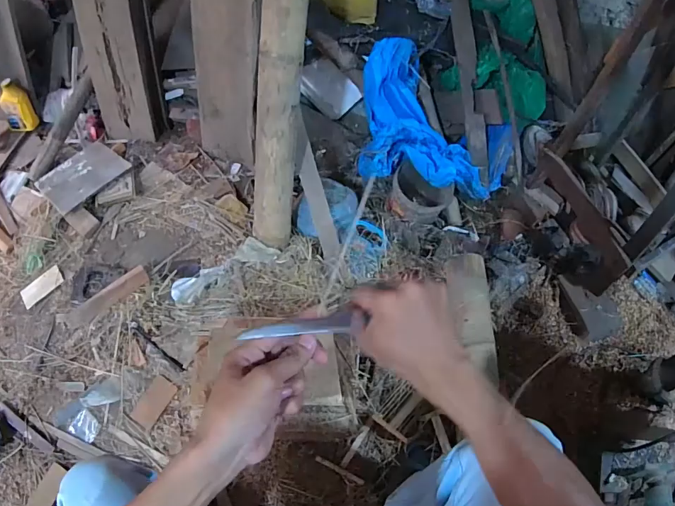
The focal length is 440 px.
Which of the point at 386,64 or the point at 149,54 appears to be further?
the point at 149,54

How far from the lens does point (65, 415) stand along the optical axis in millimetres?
761

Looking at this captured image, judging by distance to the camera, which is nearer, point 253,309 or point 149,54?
point 253,309

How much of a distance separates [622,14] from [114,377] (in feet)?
5.562

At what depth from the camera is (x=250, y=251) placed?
98.4 cm

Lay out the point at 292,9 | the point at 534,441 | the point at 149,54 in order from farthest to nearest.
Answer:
1. the point at 149,54
2. the point at 292,9
3. the point at 534,441

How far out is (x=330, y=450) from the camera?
0.750 m

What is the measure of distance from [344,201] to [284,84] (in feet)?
1.107

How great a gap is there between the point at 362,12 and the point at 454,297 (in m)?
0.687

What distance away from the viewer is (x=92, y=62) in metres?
1.017

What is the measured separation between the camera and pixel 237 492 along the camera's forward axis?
0.695 meters

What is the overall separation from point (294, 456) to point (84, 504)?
0.500 meters

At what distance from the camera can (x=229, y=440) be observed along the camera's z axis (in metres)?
0.283

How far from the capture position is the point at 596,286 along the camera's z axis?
3.230 ft

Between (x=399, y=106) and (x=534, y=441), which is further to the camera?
(x=399, y=106)

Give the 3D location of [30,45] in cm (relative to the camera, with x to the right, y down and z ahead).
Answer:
(-117.8, -82.6, 124.1)

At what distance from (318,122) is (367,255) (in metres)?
0.415

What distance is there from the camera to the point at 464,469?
39.8 centimetres

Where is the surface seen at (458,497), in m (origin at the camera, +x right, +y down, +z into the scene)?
(0.129, 0.248, 0.383)

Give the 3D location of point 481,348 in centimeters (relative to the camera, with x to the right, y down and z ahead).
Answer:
(27.5, 17.9, 78.3)

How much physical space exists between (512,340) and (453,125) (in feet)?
1.894

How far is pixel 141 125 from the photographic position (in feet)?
3.769

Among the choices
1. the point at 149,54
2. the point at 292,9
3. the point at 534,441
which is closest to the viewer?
the point at 534,441
